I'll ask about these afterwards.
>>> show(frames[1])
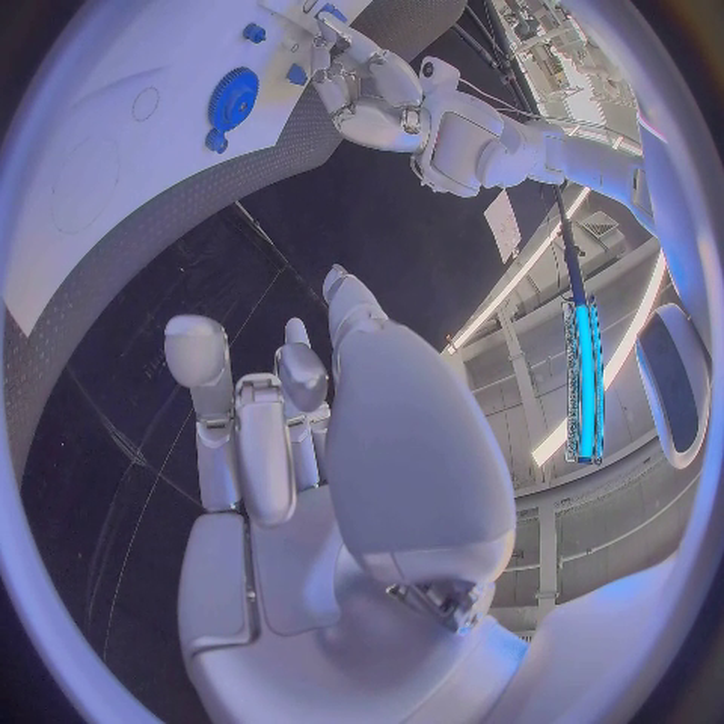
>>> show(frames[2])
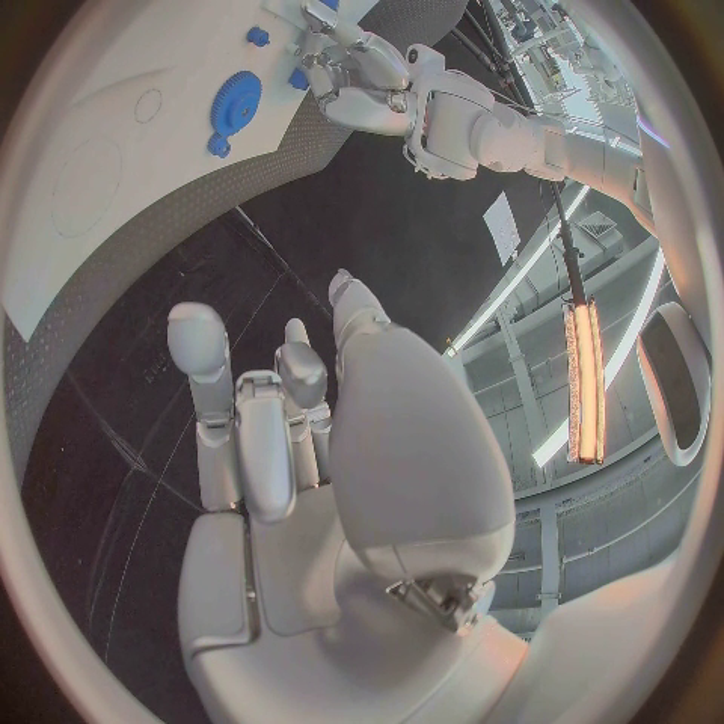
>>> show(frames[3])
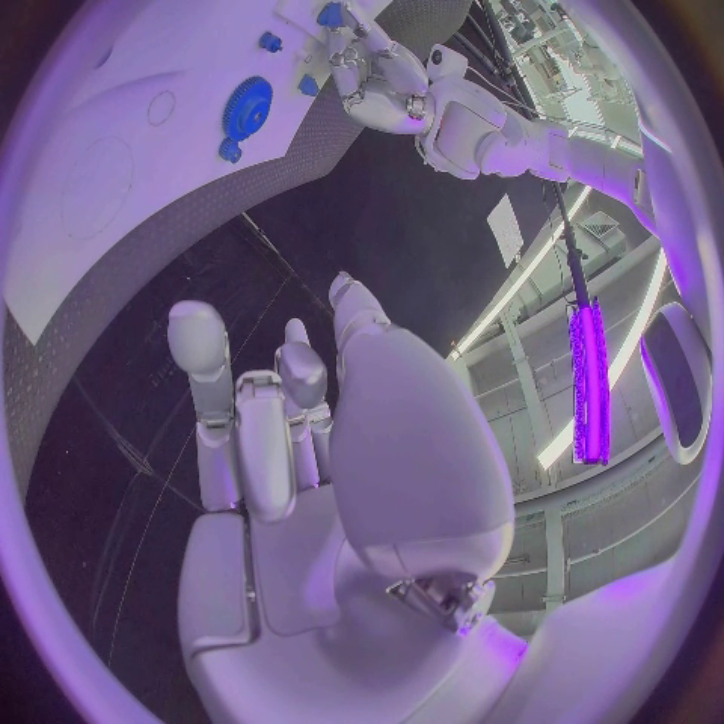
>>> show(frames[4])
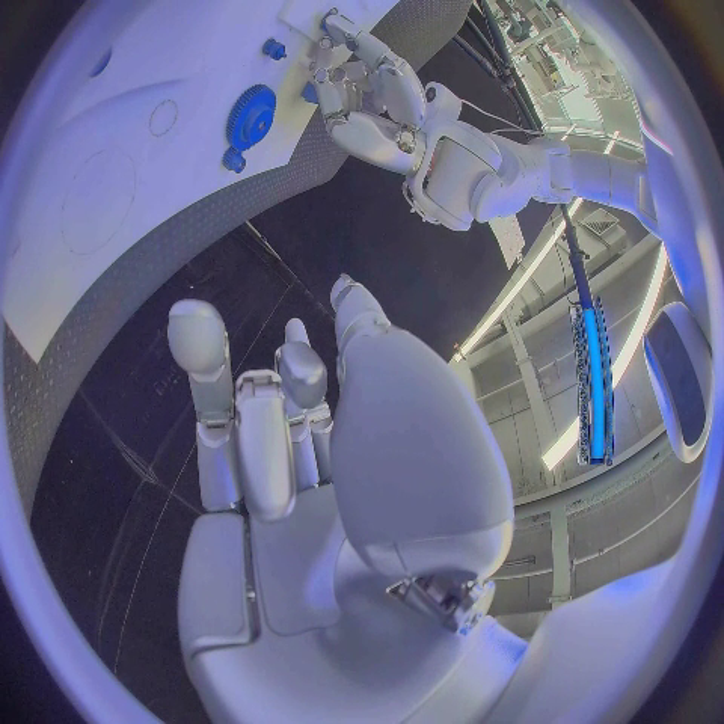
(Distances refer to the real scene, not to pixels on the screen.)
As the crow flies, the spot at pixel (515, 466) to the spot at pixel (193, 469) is 305 centimeters.
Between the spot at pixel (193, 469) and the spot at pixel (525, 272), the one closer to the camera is the spot at pixel (193, 469).
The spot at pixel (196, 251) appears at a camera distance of 22 centimeters.
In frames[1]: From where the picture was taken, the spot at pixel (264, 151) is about 26 centimeters away.
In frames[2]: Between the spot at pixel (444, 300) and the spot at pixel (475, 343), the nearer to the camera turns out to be the spot at pixel (444, 300).
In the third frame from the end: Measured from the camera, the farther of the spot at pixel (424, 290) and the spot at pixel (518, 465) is the spot at pixel (518, 465).
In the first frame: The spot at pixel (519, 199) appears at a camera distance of 84 centimeters.
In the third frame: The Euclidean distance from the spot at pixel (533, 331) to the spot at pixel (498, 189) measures 205 centimeters.
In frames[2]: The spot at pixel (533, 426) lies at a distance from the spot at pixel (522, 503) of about 66 centimeters.
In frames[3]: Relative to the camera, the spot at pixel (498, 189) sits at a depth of 82 centimeters.
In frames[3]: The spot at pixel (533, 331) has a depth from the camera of 208 centimeters.
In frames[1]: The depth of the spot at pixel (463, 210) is 88 centimeters.
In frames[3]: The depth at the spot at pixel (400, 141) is 71 centimeters.
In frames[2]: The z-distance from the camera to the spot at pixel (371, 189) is 82 centimeters.
